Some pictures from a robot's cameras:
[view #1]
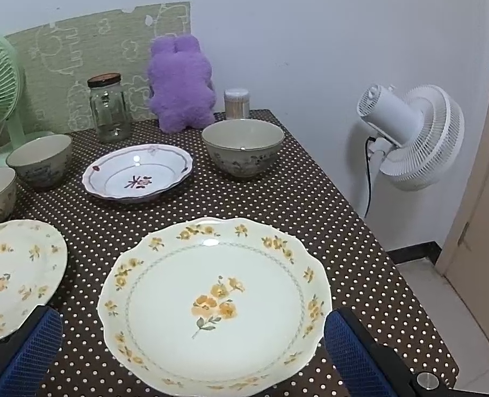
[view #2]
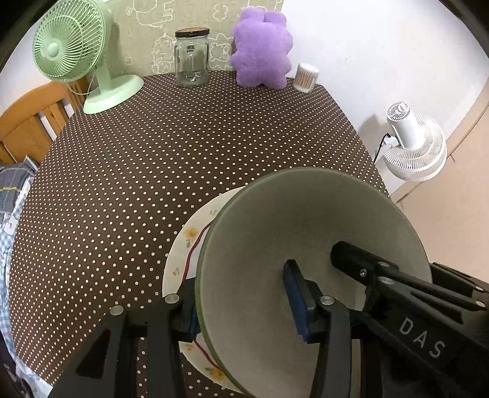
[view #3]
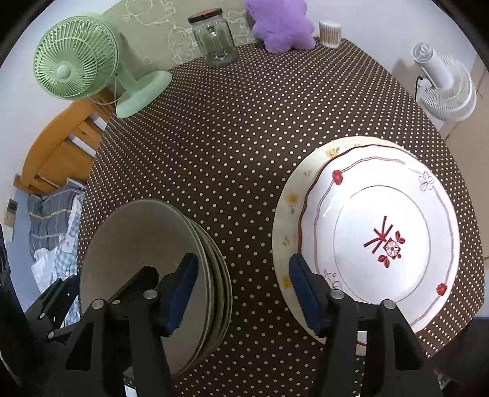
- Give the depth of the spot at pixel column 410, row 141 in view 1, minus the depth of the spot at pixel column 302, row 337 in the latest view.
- 0.593 m
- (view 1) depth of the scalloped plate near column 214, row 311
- 0.305 m
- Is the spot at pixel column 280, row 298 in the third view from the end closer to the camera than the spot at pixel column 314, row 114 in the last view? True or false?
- false
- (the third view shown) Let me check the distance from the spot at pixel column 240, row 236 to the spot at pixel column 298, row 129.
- 0.156 m
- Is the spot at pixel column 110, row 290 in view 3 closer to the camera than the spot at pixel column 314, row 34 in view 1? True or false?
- true
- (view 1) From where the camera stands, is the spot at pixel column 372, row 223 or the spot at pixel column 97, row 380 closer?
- the spot at pixel column 97, row 380
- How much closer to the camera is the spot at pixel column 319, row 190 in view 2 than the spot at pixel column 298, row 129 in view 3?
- 0.120 m
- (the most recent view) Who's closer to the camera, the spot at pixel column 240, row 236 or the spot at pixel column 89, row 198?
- the spot at pixel column 240, row 236
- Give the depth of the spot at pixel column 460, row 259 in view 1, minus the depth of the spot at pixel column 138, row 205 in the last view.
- 1.045 m
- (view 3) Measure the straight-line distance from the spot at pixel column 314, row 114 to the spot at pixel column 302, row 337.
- 0.279 m
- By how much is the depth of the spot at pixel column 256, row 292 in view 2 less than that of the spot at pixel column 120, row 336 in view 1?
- 0.154 m
